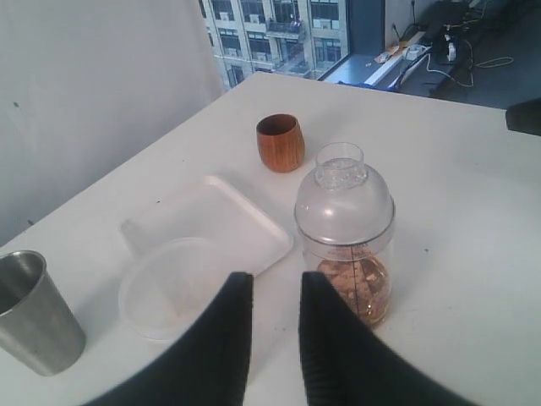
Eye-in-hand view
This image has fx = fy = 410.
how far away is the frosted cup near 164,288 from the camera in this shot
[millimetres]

538 mm.

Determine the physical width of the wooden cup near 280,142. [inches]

3.0 in.

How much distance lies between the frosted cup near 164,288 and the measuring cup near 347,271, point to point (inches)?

10.9 in.

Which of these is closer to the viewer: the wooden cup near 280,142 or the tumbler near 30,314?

The tumbler.

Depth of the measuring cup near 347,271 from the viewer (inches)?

14.1 in.

